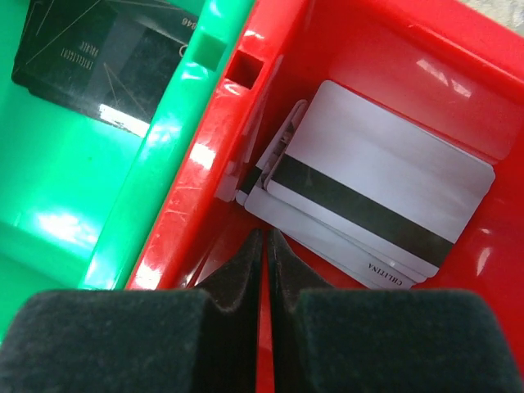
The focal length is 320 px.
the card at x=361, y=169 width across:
0.054 m
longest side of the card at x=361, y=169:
0.083 m
